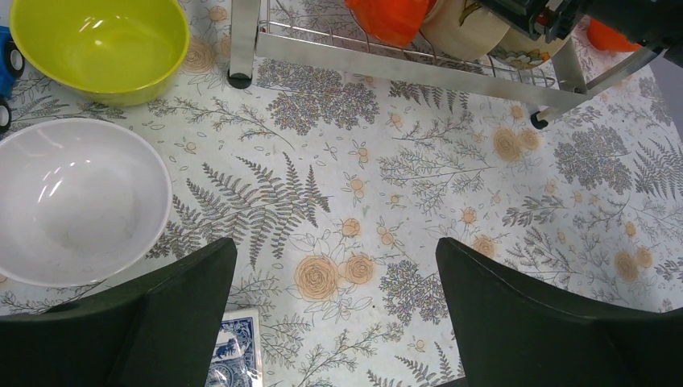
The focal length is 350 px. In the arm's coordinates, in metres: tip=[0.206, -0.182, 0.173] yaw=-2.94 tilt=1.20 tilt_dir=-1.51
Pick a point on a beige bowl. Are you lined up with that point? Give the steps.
Beige bowl: pixel (463, 30)
Going straight down, the gripper lands at: (275, 272)
Error right in the picture ≈ 0.143 m
Error up in the picture ≈ 0.214 m
Picture right, in the arm's axes = (cos(yaw), sin(yaw)) = (cos(-2.94), sin(-2.94)) = (-0.980, -0.200)
Picture up, in the arm's axes = (-sin(yaw), cos(yaw)) = (0.200, -0.980)
Move = error right × picture right + error up × picture up = 0.143 × (-0.980, -0.200) + 0.214 × (0.200, -0.980) = (-0.097, -0.238) m
Goal = tip + move = (0.206, -0.182) + (-0.097, -0.238) = (0.109, -0.420) m
Distance to move = √((-0.097)² + (-0.238)²) = 0.257 m
Lined up (within 0.02 m)? 0.257 ≥ 0.02, so no
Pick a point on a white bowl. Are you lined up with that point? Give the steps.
White bowl: pixel (86, 181)
Going straight down, the gripper lands at: (275, 272)
Error right in the picture ≈ -0.147 m
Error up in the picture ≈ 0.061 m
Picture right, in the arm's axes = (cos(yaw), sin(yaw)) = (cos(-2.94), sin(-2.94)) = (-0.980, -0.200)
Picture up, in the arm's axes = (-sin(yaw), cos(yaw)) = (0.200, -0.980)
Move = error right × picture right + error up × picture up = -0.147 × (-0.980, -0.200) + 0.061 × (0.200, -0.980) = (0.156, -0.030) m
Goal = tip + move = (0.206, -0.182) + (0.156, -0.030) = (0.362, -0.212) m
Distance to move = √(0.156² + (-0.030)²) = 0.159 m
Lined up (within 0.02 m)? 0.159 ≥ 0.02, so no
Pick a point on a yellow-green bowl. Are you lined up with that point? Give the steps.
Yellow-green bowl: pixel (105, 44)
Going straight down, the gripper lands at: (275, 272)
Error right in the picture ≈ -0.157 m
Error up in the picture ≈ 0.183 m
Picture right, in the arm's axes = (cos(yaw), sin(yaw)) = (cos(-2.94), sin(-2.94)) = (-0.980, -0.200)
Picture up, in the arm's axes = (-sin(yaw), cos(yaw)) = (0.200, -0.980)
Move = error right × picture right + error up × picture up = -0.157 × (-0.980, -0.200) + 0.183 × (0.200, -0.980) = (0.190, -0.148) m
Goal = tip + move = (0.206, -0.182) + (0.190, -0.148) = (0.396, -0.330) m
Distance to move = √(0.190² + (-0.148)²) = 0.241 m
Lined up (within 0.02 m)? 0.241 ≥ 0.02, so no
